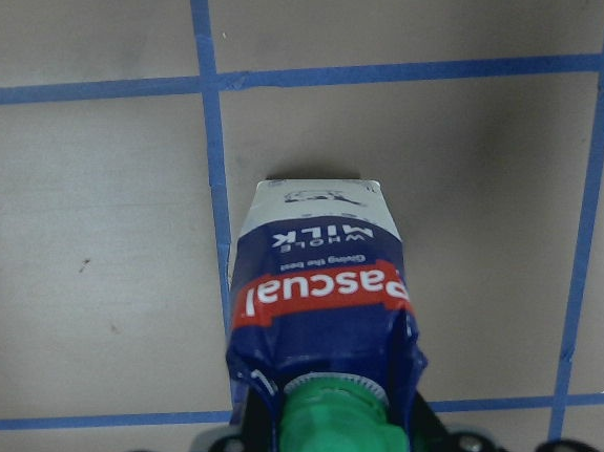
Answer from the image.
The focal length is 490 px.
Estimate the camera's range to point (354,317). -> 0.145 m
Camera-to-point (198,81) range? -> 0.289 m
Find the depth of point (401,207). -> 0.316 m
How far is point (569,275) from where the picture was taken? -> 0.332 m
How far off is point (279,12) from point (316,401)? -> 0.225 m
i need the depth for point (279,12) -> 0.277 m
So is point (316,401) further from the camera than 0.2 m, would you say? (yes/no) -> No
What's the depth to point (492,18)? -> 0.280 m
